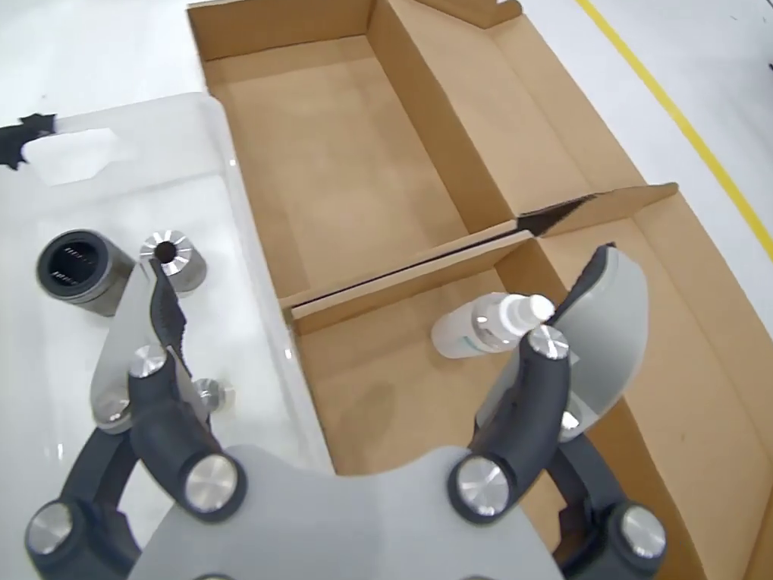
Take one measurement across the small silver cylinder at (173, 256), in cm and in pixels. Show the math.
True size ≈ 5.6 cm
Opposite edges: (150, 235), (201, 282)
Apparent size = √((201 − 150)² + (282 − 235)²) = 69 px
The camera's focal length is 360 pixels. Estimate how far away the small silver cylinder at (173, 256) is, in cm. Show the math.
Distance = focal length × true size / apparent size = 360 × 5.6 / 69 = 29.2 cm
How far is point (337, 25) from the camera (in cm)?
43.5
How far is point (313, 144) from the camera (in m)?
0.389
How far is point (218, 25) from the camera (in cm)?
37.9
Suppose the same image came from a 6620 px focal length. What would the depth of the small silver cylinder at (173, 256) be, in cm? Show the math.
Distance = focal length × true size / apparent size = 6620 × 5.6 / 69 = 537.3 cm
